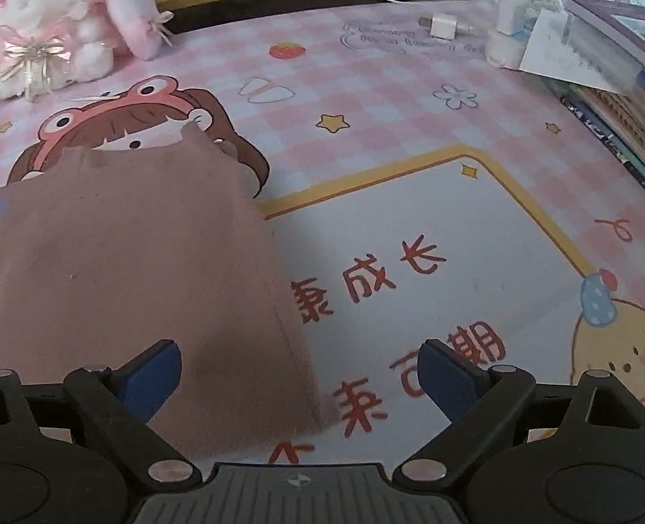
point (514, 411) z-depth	7.2 cm.
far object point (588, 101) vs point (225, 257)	Point (588, 101).
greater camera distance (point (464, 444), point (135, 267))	Point (135, 267).
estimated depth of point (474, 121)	33.5 cm.
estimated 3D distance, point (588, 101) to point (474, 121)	14.4 cm.
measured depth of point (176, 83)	36.3 cm.
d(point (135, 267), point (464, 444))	20.3 cm.
